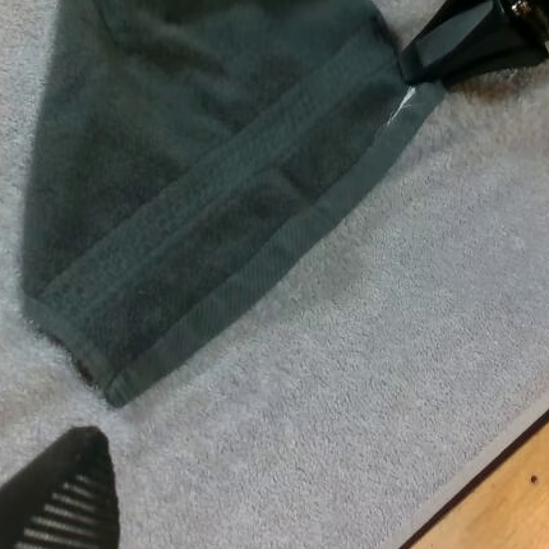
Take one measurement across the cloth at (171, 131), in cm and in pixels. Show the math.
True size ≈ 17.7 cm
Edges: (60, 16), (295, 260)
Size in the image = √((295 - 60)² + (260 - 16)²) = 339 px
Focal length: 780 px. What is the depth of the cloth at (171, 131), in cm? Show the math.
Distance from the camera = focal length · true size / size in the image = 780 · 17.7 / 339 = 40.7 cm
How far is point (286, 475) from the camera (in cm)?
34.3
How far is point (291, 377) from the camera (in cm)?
36.2
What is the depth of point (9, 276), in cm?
34.4
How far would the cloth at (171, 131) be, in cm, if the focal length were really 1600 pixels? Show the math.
Distance from the camera = focal length · true size / size in the image = 1600 · 17.7 / 339 = 83.5 cm
